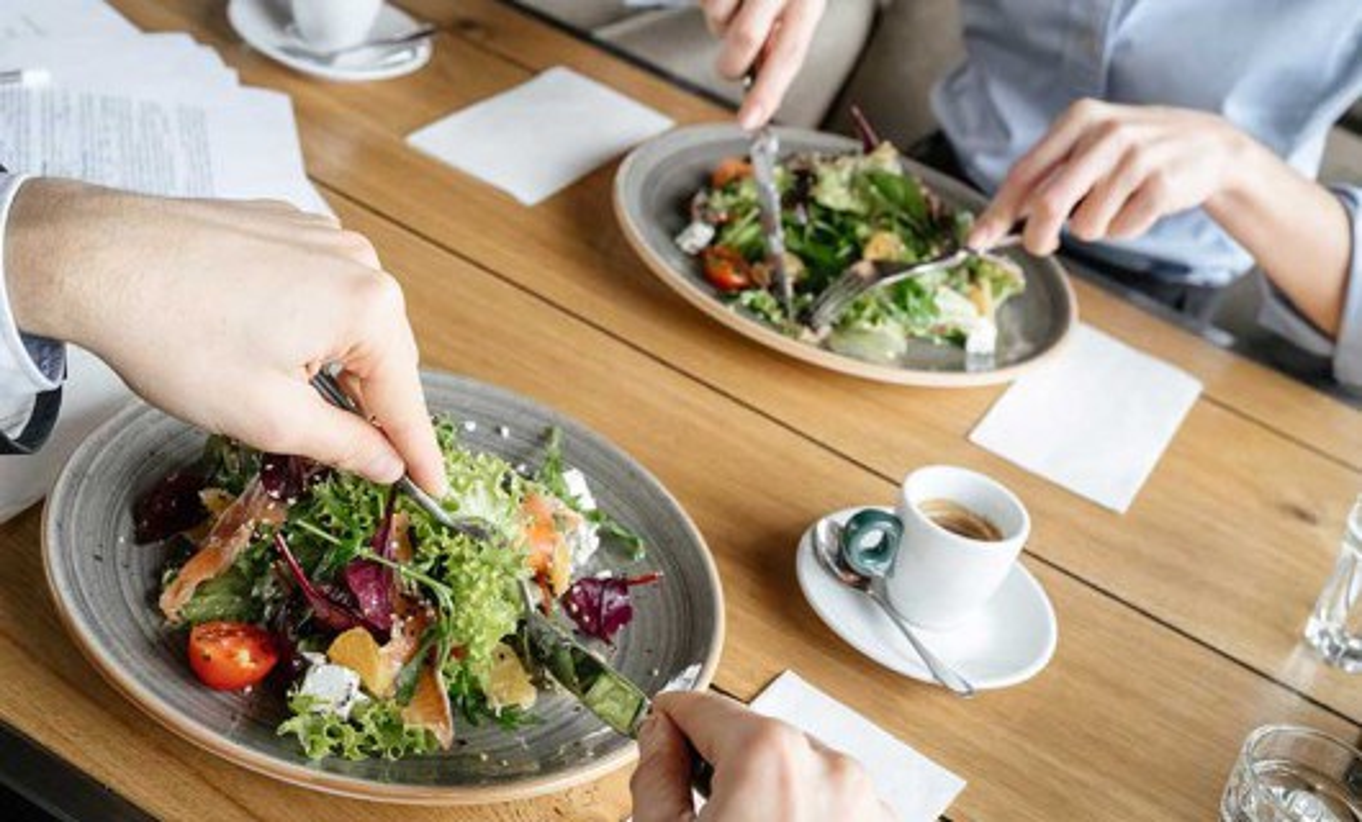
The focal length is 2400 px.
1. Which one is physically bigger: the white saucer at 962,646, or the gray ceramic plate at 250,725? Use a full sentence.
Between the white saucer at 962,646 and the gray ceramic plate at 250,725, the physically larger object is the gray ceramic plate.
2. How far away does the gray ceramic plate at 250,725 sit from the point where this was shot? Use a full sentence.
From where the picture was taken, the gray ceramic plate at 250,725 is about 0.97 m away.
3. Compute the real length of the second gray plate at 923,360. Use a full sentence.
The estimate for the length of the second gray plate at 923,360 is 0.27 m.
4. Judging by the image, how wide do you think the silver knife at 594,679 is? Tell me briefly.
Measured across, the silver knife at 594,679 comes to 0.02 m.
5. Guess how far the second gray plate at 923,360 is from the lens. Use a full sentence.
The distance from the camera to the second gray plate at 923,360 is 1.30 m.
6. Which is the closer of the two, the white paper napkin at 540,134 or the white saucer at 962,646? Use a full sentence.
In this photo, of the white paper napkin at 540,134 and the white saucer at 962,646, the one closer to the camera is the white saucer.
7. Judging from the image, how far is the second gray plate at 923,360 from the white saucer at 962,646? Use a full sentence.
Going straight from the second gray plate at 923,360 to the white saucer at 962,646 covers 0.23 m.
